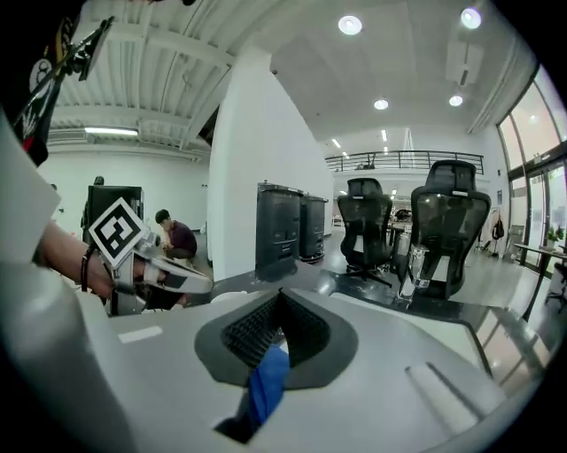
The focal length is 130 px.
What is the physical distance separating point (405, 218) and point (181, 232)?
11.160 feet

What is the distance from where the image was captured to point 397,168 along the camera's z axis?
11.987ft

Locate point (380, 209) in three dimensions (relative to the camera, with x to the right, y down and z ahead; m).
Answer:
(0.771, -0.124, 0.924)

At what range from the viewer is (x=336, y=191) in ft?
19.39

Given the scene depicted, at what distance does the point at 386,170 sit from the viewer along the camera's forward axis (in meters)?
3.83

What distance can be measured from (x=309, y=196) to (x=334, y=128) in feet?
17.59

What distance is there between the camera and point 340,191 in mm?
5907

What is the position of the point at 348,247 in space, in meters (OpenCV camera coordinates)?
(0.637, 0.219, 1.222)

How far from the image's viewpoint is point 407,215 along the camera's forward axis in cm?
170.1

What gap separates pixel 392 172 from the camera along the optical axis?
370.9cm

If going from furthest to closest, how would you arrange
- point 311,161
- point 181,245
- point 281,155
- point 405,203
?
point 405,203
point 311,161
point 281,155
point 181,245

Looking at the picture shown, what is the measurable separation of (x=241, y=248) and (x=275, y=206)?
20.65 inches

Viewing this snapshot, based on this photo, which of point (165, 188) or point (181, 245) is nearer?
point (181, 245)

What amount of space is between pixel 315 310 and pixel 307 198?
1.78 m

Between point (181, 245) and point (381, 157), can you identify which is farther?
point (381, 157)

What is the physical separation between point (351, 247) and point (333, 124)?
593.5 cm

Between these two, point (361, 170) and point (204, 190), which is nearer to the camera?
point (204, 190)

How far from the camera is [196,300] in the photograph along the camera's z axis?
28.2 cm

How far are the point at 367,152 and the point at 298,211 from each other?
577.1 centimetres

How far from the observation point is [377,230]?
102.3 centimetres

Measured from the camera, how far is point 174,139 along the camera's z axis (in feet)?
7.94

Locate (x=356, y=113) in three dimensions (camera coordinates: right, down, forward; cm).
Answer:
(279.6, -424.8, 385.1)

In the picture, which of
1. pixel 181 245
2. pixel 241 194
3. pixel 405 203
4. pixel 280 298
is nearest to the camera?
pixel 280 298
